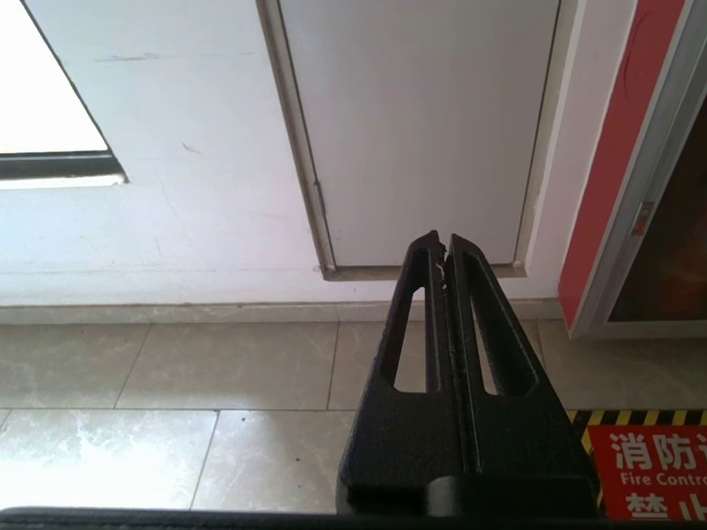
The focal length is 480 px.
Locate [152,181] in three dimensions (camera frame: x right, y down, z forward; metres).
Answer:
(-0.461, -0.195, 1.158)

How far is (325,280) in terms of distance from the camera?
1355 mm

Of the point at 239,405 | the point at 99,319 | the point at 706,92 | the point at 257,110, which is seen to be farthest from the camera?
the point at 99,319

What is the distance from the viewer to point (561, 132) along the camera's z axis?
0.952m

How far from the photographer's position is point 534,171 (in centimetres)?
106.5

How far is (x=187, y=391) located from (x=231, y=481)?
1.001 feet

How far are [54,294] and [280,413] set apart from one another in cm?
80.1

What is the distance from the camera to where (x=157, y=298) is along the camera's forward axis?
149.5 centimetres

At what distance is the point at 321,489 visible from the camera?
3.774 ft

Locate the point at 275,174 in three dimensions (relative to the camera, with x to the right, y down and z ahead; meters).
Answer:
(-0.174, -0.207, 1.106)

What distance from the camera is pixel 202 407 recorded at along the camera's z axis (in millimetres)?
1345

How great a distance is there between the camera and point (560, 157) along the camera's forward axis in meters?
0.995

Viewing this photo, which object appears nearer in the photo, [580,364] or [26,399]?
[580,364]

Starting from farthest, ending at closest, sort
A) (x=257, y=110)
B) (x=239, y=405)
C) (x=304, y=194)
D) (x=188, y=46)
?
(x=239, y=405), (x=304, y=194), (x=257, y=110), (x=188, y=46)

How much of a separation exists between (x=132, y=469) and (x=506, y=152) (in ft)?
3.947

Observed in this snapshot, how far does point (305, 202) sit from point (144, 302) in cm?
67.9

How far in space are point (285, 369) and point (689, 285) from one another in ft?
3.443

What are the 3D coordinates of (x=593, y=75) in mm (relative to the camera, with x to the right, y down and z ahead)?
(451, -358, 859)

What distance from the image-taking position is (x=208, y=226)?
124.6 centimetres

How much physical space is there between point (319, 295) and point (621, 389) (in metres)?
0.867

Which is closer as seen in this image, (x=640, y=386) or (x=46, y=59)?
(x=46, y=59)

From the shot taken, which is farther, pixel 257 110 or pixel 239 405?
pixel 239 405

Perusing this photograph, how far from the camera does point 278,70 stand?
94.5cm
